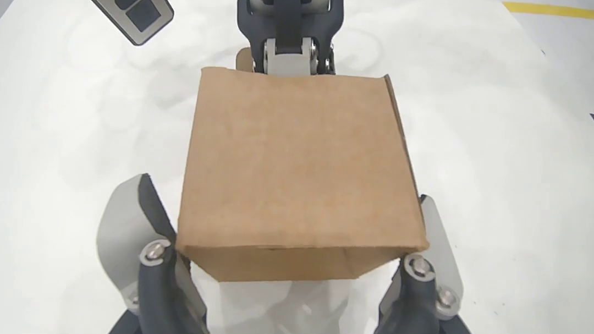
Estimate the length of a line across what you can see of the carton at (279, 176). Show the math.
Actual size ~ 8.0 cm
Opposite edges: (185, 172), (415, 184)
Size in pixels = sqrt((415 - 185)**2 + (184 - 172)**2) = 230 px
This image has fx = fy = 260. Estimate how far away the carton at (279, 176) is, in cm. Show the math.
Distance = focal length * actual size / size in pixels = 260 * 8.0 / 230 = 9.0 cm
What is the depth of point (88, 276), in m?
0.147
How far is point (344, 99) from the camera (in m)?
0.108
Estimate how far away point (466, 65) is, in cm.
24.8
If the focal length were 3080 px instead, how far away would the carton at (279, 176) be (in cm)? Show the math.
Distance = focal length * actual size / size in pixels = 3080 * 8.0 / 230 = 107.1 cm
